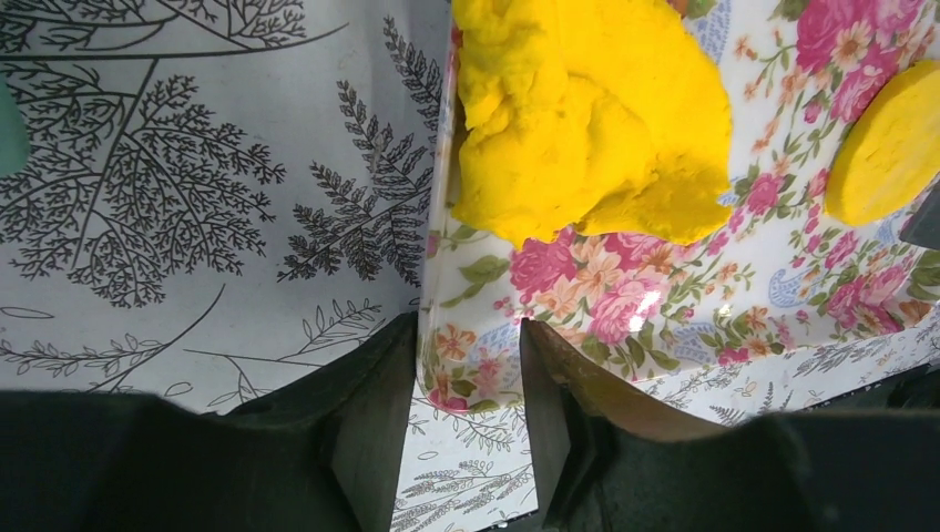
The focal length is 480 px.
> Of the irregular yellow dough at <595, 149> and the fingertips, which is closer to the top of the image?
The irregular yellow dough at <595, 149>
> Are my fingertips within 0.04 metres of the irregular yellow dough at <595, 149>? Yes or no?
No
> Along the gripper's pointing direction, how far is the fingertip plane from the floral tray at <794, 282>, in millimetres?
Around 55 millimetres
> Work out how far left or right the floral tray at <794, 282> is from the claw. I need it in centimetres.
Right 15.1 centimetres
